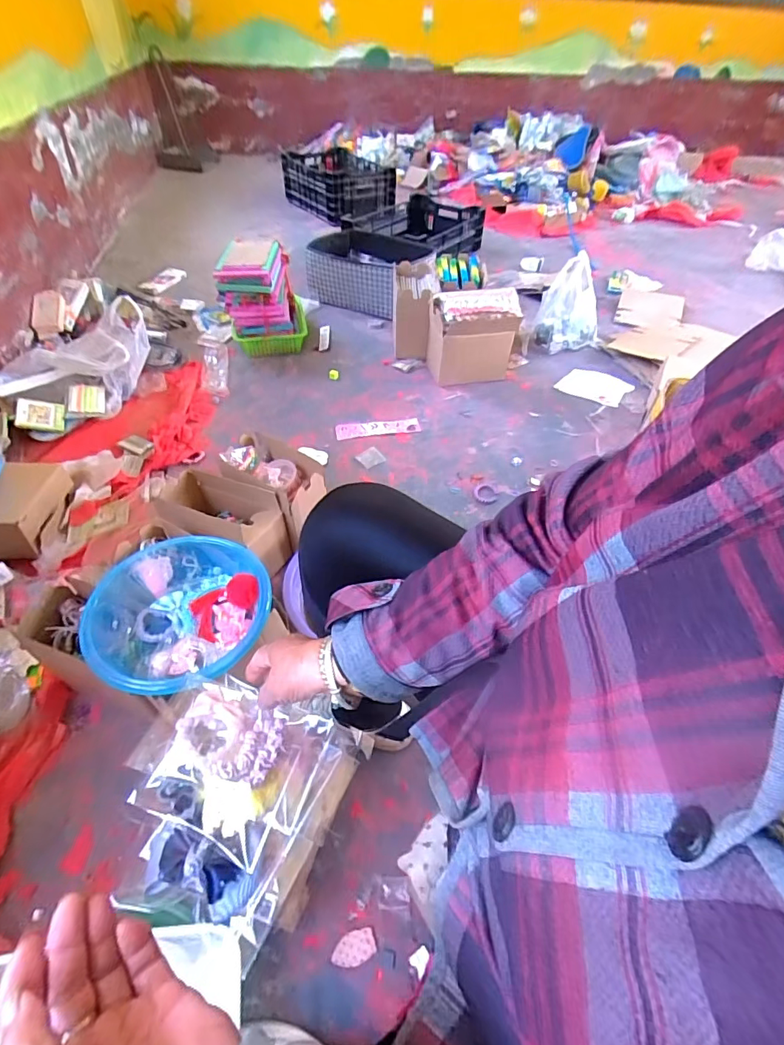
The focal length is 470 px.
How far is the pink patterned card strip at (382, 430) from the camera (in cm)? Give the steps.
Endpoints: (335, 433), (419, 424)
Actual size ≈ 23.8 cm
Size in the image = sqrt((419 - 335)^2 + (433 - 424)^2) = 84 px
Distance from the camera = focal length * actual size / size in the image = 470 * 23.8 / 84 = 133.2 cm
